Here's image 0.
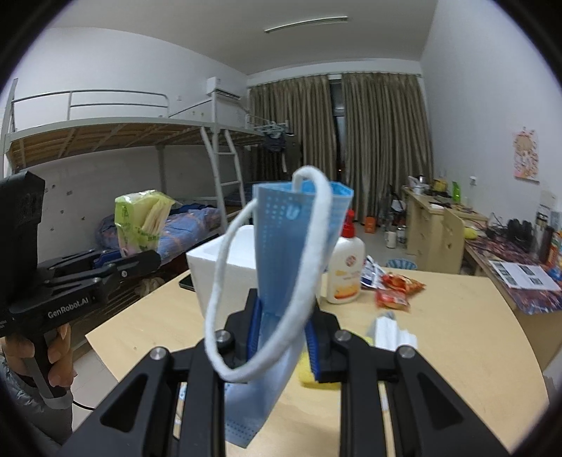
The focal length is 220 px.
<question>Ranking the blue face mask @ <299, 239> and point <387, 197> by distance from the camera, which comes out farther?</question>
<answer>Point <387, 197></answer>
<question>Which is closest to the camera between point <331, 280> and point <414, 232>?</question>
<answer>Point <331, 280></answer>
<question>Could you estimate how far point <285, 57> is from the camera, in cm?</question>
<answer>About 279 cm</answer>
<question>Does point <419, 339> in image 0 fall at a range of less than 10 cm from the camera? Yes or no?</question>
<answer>No</answer>
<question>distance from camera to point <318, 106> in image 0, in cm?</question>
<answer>About 318 cm</answer>
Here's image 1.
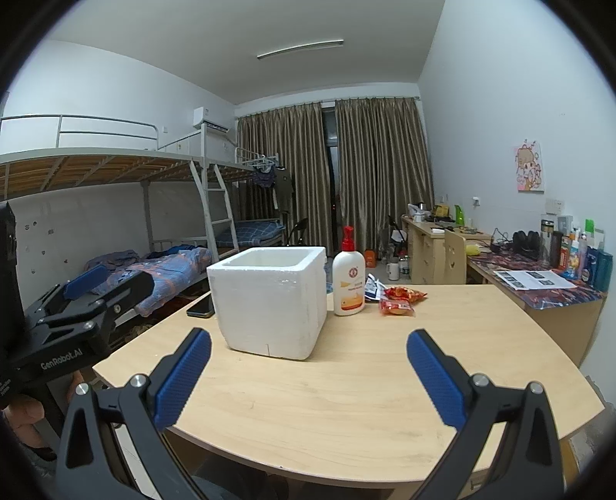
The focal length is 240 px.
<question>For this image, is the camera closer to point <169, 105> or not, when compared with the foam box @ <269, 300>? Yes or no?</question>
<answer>No</answer>
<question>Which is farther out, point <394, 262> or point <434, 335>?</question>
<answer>Point <394, 262></answer>
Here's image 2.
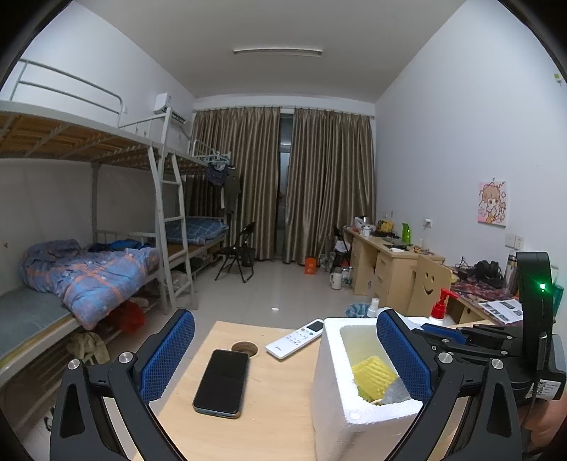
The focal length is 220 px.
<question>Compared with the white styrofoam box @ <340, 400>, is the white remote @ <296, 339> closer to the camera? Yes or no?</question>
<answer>No</answer>
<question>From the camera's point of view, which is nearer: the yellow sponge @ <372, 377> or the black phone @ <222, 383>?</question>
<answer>The yellow sponge</answer>
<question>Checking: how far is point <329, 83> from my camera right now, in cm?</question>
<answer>About 276 cm</answer>
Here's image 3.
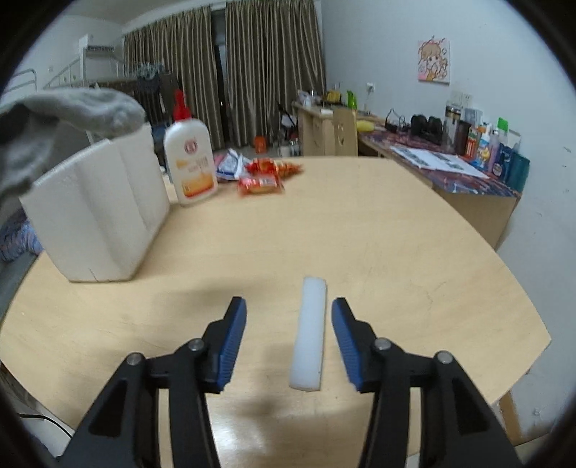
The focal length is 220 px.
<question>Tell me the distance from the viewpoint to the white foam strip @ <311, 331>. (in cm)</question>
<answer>About 17 cm</answer>
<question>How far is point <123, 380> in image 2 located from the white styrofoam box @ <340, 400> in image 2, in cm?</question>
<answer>About 16 cm</answer>
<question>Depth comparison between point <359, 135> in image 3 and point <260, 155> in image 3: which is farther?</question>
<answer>Point <260, 155> in image 3</answer>
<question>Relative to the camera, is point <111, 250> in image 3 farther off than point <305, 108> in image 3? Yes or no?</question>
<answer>No</answer>
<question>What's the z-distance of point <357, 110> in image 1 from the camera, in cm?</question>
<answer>About 319 cm</answer>
